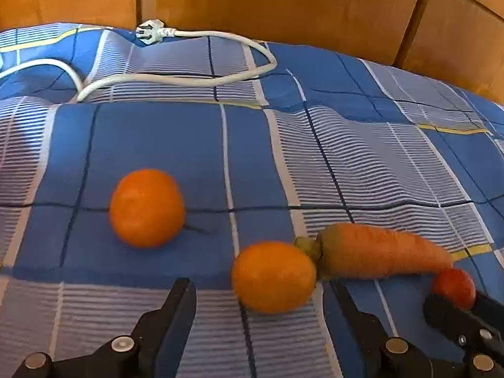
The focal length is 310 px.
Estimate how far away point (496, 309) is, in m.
0.132
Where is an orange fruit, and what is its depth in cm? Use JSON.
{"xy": [145, 211], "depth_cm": 13.9}
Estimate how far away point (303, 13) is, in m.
0.345
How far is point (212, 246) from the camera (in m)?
0.162
